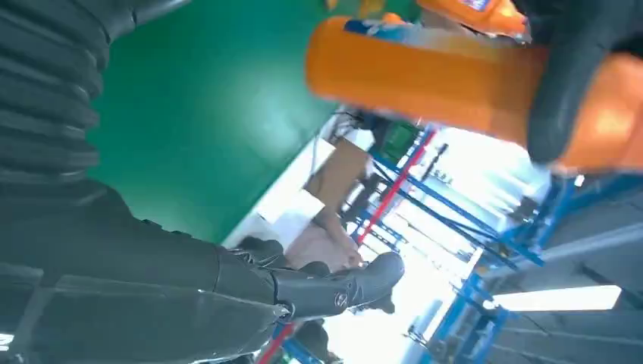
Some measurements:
lens-to-pixel <339, 158> distance: 1035 mm
camera-to-pixel <201, 234> distance: 656 mm
pixel <201, 234> distance from pixel <339, 158>: 515 mm
